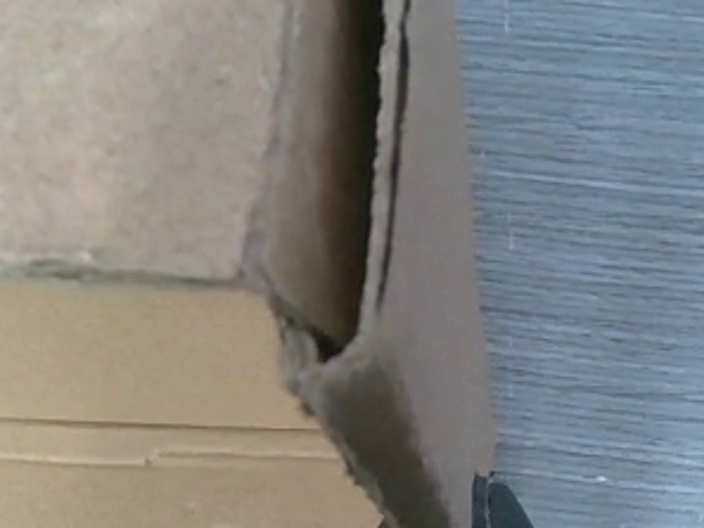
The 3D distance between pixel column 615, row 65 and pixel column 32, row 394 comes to 16.8 cm.
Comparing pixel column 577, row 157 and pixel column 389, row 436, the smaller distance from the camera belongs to pixel column 389, row 436.
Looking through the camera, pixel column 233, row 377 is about 23.5 cm away.
